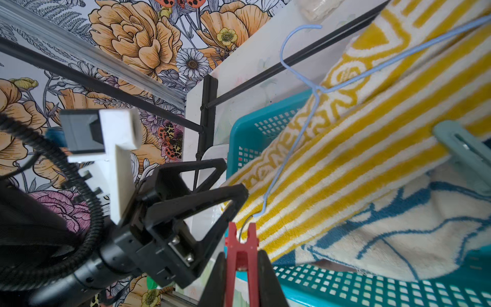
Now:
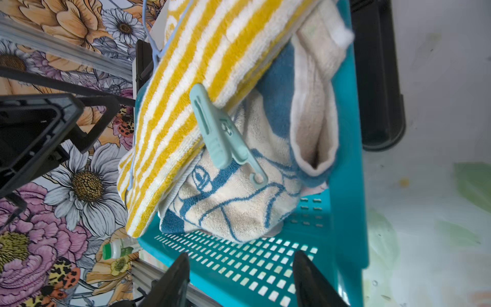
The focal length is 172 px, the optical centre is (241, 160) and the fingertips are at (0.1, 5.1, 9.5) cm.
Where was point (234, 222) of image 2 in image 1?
[408, 256]
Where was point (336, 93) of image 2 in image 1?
out of view
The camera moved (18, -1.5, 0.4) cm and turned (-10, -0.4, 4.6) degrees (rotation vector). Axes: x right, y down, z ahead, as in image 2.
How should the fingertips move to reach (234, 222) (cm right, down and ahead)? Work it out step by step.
Same point in image 1: (408, 256)
Lens distortion: small
Without the rotation = (408, 256) rotated by (10, 0.4, -4.6) degrees = (404, 208)
Disparity in x = 404 - 234 = 170 px
Pixels from centre = 404 - 241 = 163 px
Depth = (focal length * move right - pixels from centre * move ahead) / disparity = (172 * 18 - 163 * 0.4) / 170 = (3096 - 65.2) / 170 = 3030.8 / 170 = 17.8 cm
Right of the camera ~ -0.7 cm
Down from the camera ~ 6.0 cm
Offset = (right, down, depth) - fingertips = (-0.7, 6.0, 17.8) - (0.1, 5.1, 9.5) = (-0.8, 0.9, 8.3) cm
Would the fingertips close on that exact spot? no
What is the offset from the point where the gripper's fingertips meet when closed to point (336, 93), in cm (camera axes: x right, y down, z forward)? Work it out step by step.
Same point in image 1: out of view, so can't triangulate
Depth by eye ~ 9.2 cm
Right of the camera ~ 5.1 cm
Down from the camera ~ -3.3 cm
Offset = (right, down, depth) - fingertips = (5.1, -3.3, 9.2) - (0.1, 5.1, 9.5) = (5.0, -8.4, -0.3) cm
Would the fingertips close on that exact spot? no
